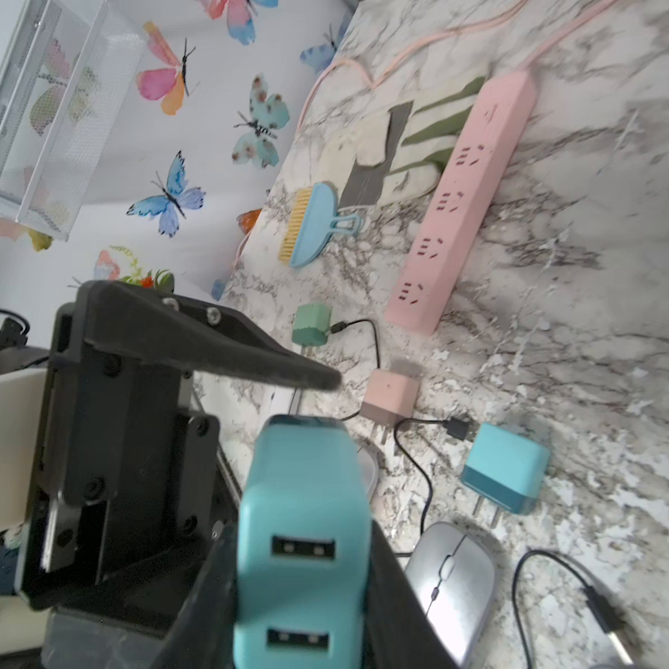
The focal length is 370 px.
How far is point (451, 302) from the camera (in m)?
0.340
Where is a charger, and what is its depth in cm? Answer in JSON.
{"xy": [507, 458], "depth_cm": 24.5}
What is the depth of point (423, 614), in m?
0.067
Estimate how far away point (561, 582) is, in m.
0.227
